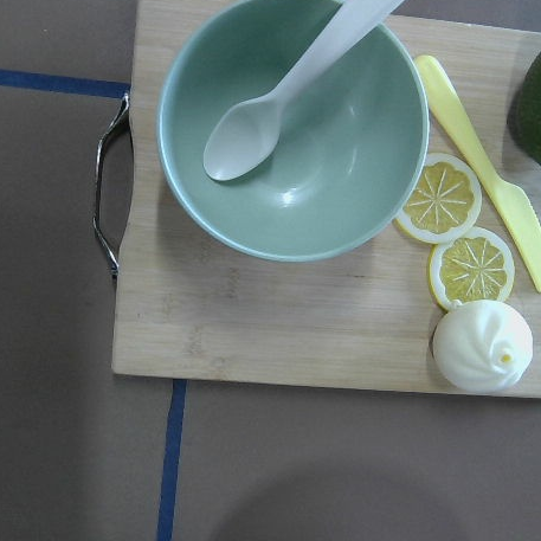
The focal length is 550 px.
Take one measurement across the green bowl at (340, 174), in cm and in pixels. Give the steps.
Actual span: about 13.7 cm
Opposite edges: (179, 55), (406, 199)
Apparent span = sqrt((406 - 179)^2 + (199 - 55)^2) = 269 px
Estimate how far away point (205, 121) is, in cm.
31.2
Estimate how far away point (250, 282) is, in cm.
35.0
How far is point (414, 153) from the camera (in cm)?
28.5
